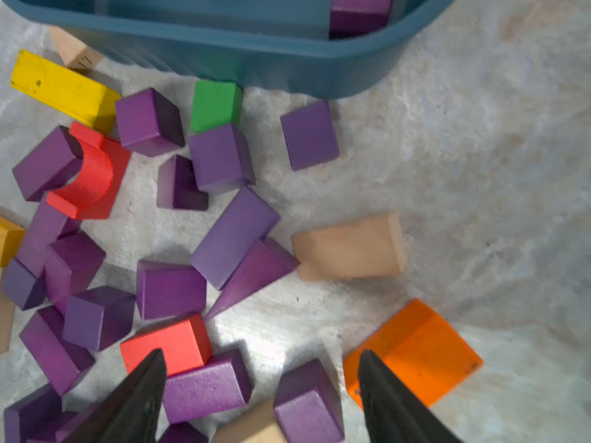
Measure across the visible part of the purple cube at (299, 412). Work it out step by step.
Actual size ≈ 3.8 cm
Endpoints: (278, 423), (338, 395)
Size in pixels = √((338 - 278)² + (423 - 395)²) = 66 px
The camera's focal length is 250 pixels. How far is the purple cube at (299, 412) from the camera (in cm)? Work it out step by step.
Depth = focal length · actual size / size in pixels = 250 · 3.8 / 66 = 14.4 cm
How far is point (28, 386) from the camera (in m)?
0.21
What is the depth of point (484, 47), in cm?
14.2
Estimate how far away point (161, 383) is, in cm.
9.0
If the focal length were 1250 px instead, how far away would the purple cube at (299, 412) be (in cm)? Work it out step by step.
Depth = focal length · actual size / size in pixels = 1250 · 3.8 / 66 = 72.0 cm
